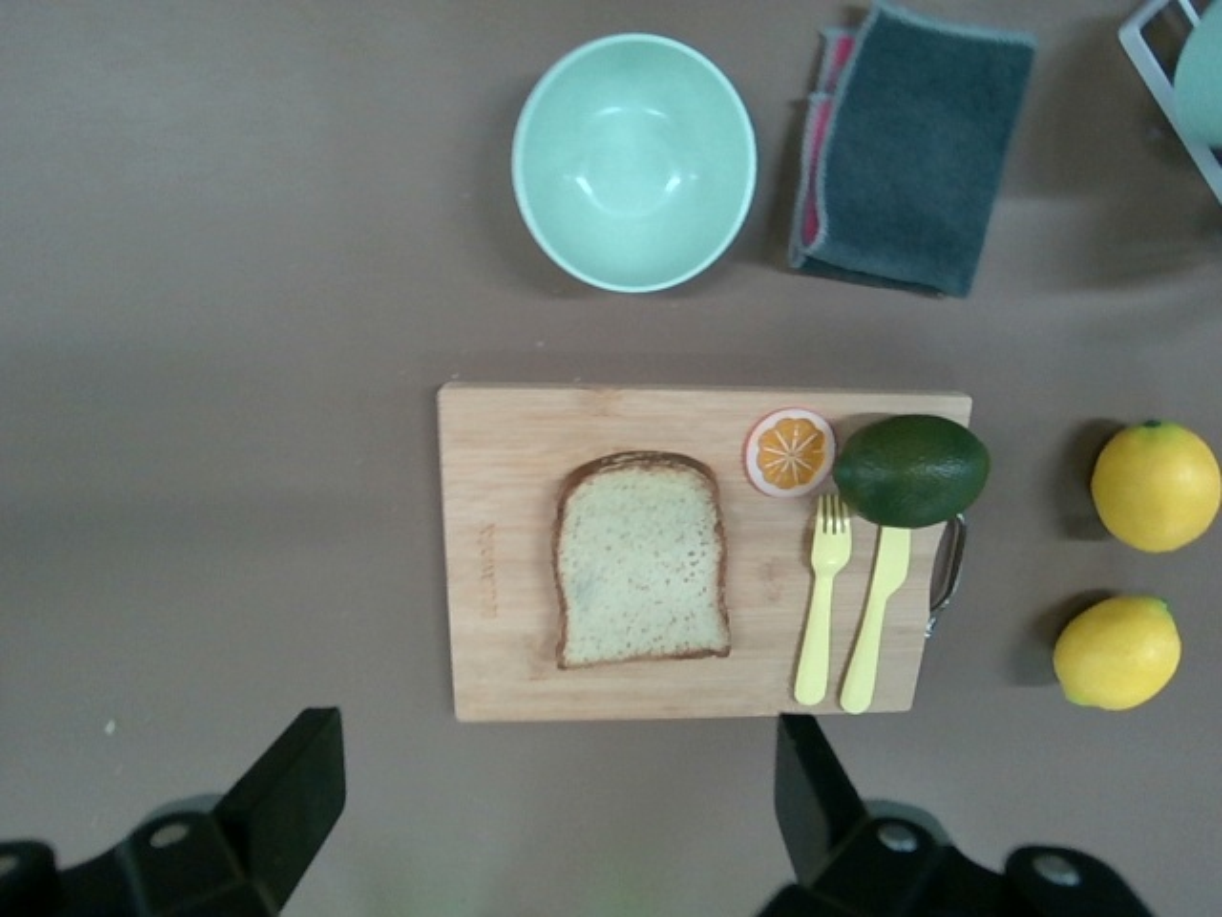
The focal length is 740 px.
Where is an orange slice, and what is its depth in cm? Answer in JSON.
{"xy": [791, 444], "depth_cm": 45.7}
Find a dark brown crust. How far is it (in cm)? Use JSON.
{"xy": [621, 459], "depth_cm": 44.8}
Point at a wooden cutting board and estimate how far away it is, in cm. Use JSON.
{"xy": [510, 438], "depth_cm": 45.0}
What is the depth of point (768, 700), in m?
0.526
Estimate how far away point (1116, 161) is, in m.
0.431
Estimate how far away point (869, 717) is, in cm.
55.3
